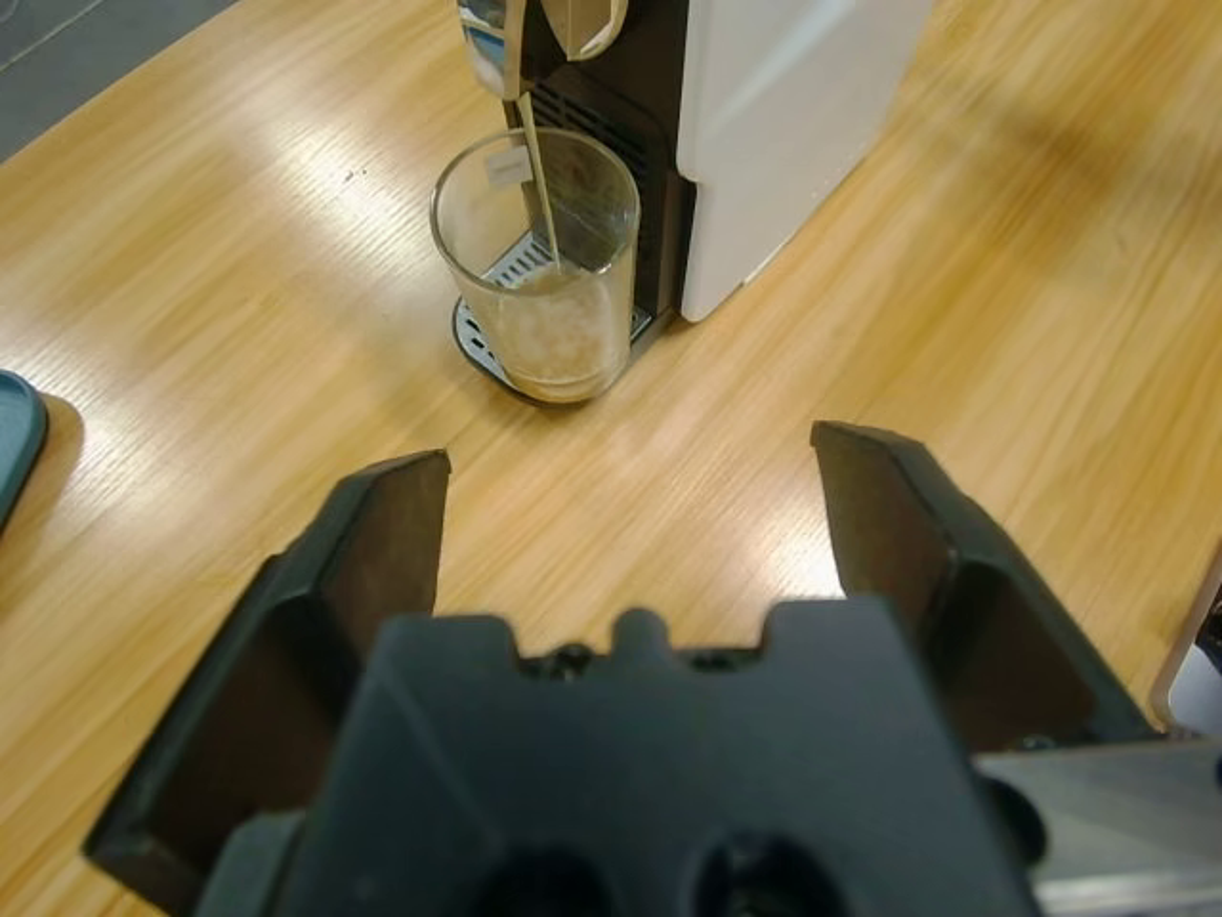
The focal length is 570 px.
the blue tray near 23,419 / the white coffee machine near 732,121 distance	36.6 centimeters
